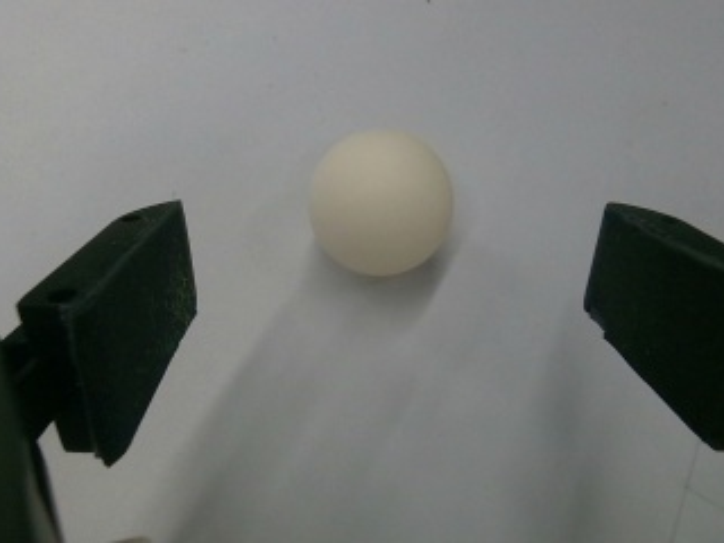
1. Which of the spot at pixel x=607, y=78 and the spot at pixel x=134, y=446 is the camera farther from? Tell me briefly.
My answer is the spot at pixel x=607, y=78.
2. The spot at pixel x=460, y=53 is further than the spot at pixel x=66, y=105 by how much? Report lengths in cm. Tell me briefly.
About 2.8 cm.
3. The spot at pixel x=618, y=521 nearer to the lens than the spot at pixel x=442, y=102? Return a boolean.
True
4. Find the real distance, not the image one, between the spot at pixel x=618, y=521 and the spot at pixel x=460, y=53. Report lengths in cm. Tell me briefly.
Just about 17.2 cm.
